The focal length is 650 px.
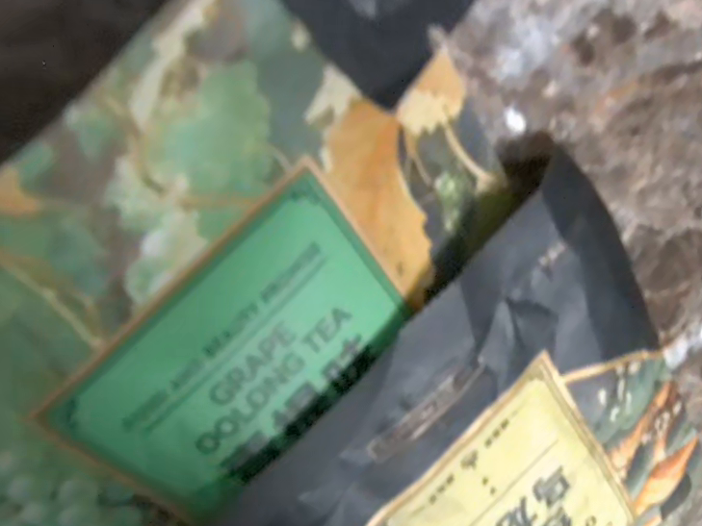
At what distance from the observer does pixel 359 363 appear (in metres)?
0.082

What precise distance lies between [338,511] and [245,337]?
27 millimetres

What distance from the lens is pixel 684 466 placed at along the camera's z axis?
0.118m

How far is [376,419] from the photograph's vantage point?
84 mm

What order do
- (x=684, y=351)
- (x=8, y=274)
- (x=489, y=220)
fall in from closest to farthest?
(x=8, y=274)
(x=489, y=220)
(x=684, y=351)

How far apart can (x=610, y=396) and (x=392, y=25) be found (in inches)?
2.43

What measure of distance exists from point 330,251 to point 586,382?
0.046m

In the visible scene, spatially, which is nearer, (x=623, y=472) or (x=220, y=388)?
(x=220, y=388)

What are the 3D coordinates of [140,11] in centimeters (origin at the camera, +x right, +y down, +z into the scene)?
(-1.9, -2.1, 6.9)

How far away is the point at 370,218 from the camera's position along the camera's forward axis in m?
0.079

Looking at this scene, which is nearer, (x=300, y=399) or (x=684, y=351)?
(x=300, y=399)

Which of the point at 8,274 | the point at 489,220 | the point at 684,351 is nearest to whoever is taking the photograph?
the point at 8,274

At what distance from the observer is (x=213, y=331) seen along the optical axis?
0.074 meters

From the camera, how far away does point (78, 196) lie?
0.067 metres

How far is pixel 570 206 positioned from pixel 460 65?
2.3 cm

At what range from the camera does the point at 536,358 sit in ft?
0.298

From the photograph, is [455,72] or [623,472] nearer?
[455,72]

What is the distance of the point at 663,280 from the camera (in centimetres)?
10.9

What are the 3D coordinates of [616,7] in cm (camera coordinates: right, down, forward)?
(3.7, -3.3, 8.9)

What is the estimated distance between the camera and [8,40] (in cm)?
6.6

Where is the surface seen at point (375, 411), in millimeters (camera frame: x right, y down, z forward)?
(3, 18, 83)
